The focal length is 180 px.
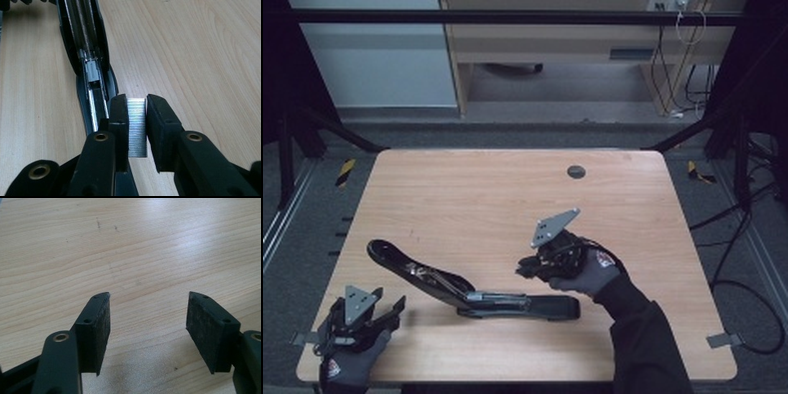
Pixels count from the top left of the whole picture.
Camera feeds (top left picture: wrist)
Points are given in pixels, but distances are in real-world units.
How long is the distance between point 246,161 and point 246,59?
147mm

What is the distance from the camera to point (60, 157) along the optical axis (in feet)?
0.655

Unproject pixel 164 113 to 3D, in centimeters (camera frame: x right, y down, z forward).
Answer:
(1.5, 0.7, 8.3)

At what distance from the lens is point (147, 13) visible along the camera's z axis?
12.31 inches

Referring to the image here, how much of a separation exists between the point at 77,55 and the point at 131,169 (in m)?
0.143

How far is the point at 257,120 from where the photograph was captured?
0.223 m

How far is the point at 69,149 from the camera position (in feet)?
0.670

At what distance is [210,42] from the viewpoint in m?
0.280

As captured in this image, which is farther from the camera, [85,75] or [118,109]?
[85,75]

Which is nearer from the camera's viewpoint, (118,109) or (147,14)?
(118,109)

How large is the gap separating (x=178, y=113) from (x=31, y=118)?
0.615ft

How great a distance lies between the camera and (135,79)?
0.818ft

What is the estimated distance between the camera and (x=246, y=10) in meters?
0.314

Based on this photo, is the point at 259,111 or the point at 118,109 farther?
the point at 259,111

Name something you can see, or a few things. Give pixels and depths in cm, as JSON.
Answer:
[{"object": "staple strip", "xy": [136, 126], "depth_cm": 9.9}]

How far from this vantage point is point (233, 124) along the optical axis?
0.722 feet

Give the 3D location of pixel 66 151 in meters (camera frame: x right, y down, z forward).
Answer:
(-0.075, 0.062, 0.203)

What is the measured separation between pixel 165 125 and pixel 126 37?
23.8cm
